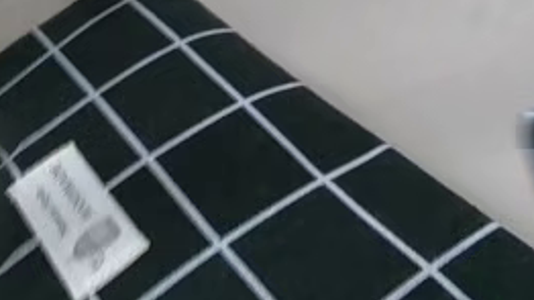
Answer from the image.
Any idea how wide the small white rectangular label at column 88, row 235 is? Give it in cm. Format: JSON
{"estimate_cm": 2.4}
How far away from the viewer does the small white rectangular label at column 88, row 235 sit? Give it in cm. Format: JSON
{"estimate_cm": 23.6}
